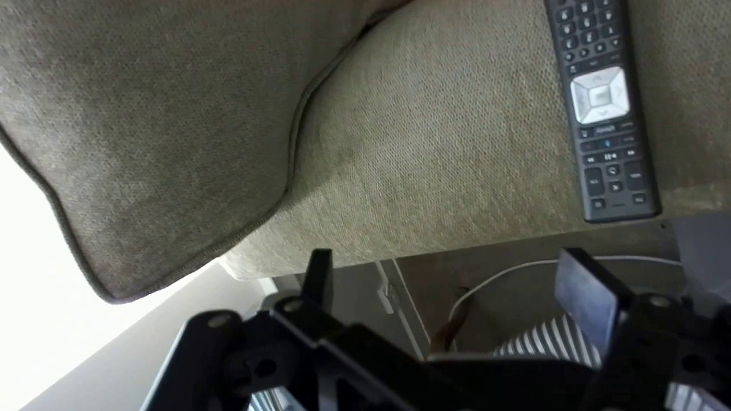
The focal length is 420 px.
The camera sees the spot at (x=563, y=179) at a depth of 13.9 inches.
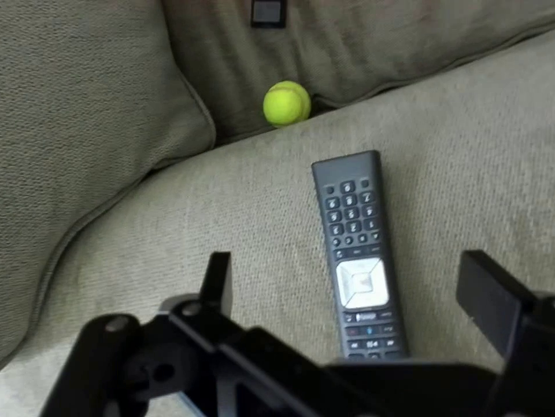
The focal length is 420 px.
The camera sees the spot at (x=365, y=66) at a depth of 22.1 inches.
